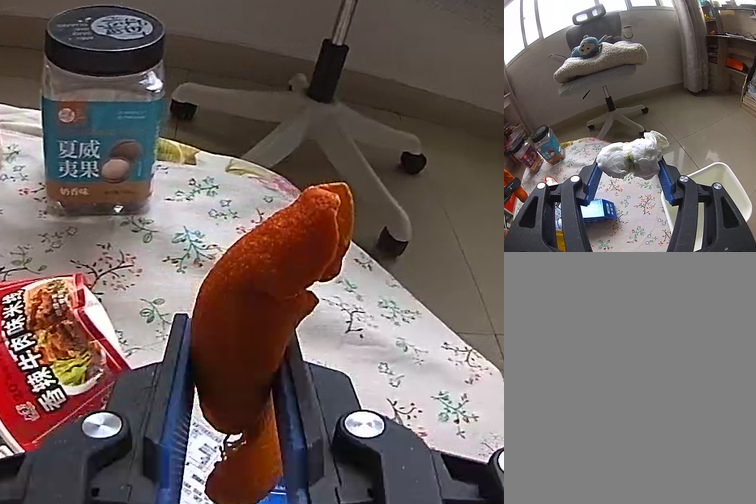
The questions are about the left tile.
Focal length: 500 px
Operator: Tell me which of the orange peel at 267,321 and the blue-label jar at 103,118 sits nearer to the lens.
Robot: The orange peel
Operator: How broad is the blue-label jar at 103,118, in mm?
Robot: Around 93 mm
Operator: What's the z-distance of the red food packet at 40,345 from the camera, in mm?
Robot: Around 266 mm
